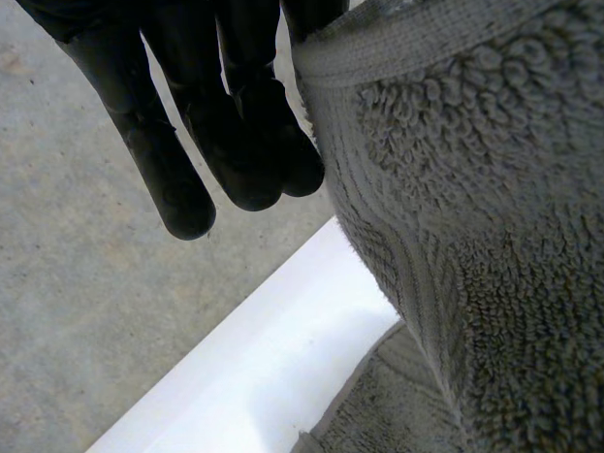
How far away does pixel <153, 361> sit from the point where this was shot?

18.9 in

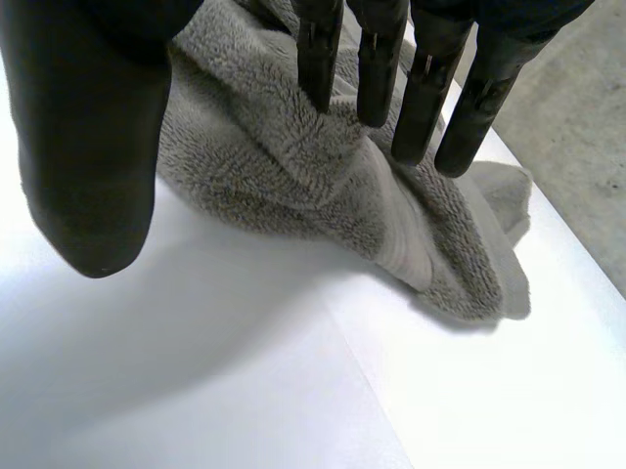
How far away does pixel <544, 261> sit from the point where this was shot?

18.0 in

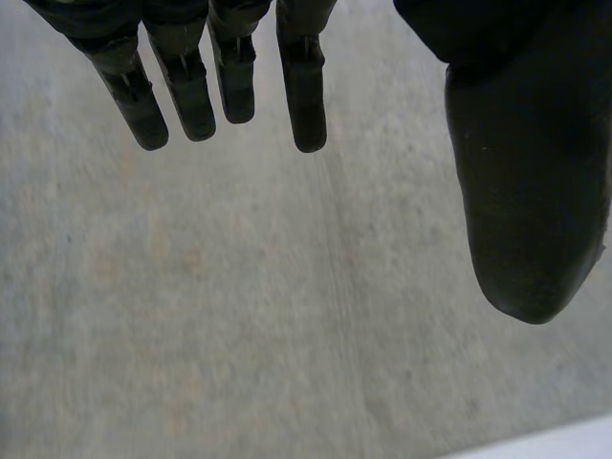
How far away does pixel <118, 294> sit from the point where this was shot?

24.2 in

